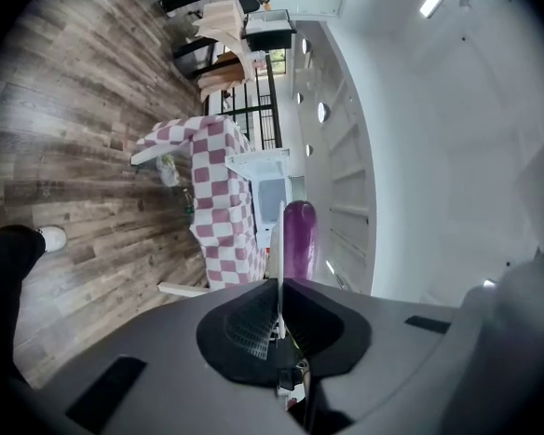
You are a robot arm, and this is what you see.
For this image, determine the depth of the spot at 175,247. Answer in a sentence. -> Looking through the camera, the spot at 175,247 is about 1.099 m away.
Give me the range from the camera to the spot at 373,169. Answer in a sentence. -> The estimated depth of the spot at 373,169 from the camera is 1.534 m.
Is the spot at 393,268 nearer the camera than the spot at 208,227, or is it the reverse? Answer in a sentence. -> For the spot at 393,268 versus the spot at 208,227, closer to the camera is the spot at 208,227.
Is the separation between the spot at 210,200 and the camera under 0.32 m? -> No.
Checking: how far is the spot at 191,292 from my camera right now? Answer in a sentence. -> The estimated depth of the spot at 191,292 from the camera is 0.807 m.
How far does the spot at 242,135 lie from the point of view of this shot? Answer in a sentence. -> The image puts the spot at 242,135 at a depth of 0.765 m.
